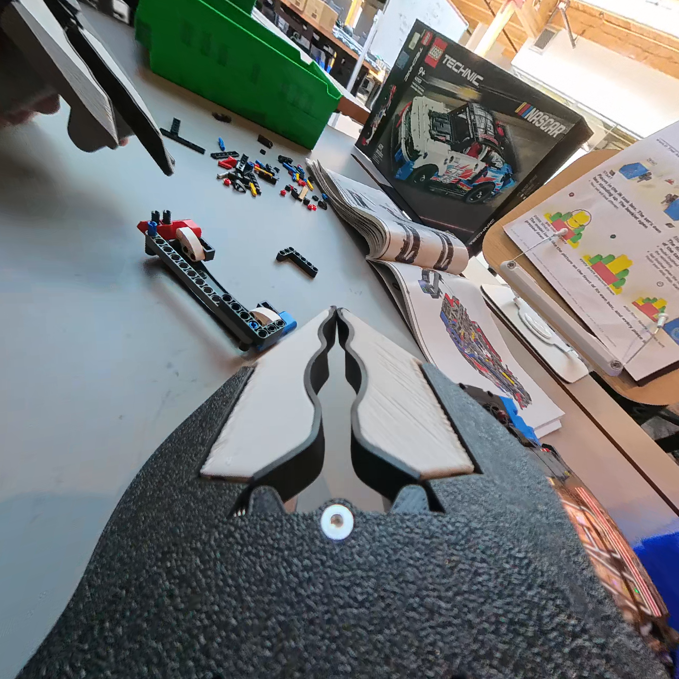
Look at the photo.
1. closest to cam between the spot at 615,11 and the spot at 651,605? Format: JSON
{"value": "spot at 651,605"}
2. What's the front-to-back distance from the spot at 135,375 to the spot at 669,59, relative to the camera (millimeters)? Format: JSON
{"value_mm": 4237}
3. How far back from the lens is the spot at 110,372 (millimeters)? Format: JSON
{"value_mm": 149}
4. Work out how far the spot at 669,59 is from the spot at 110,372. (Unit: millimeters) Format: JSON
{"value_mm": 7988}
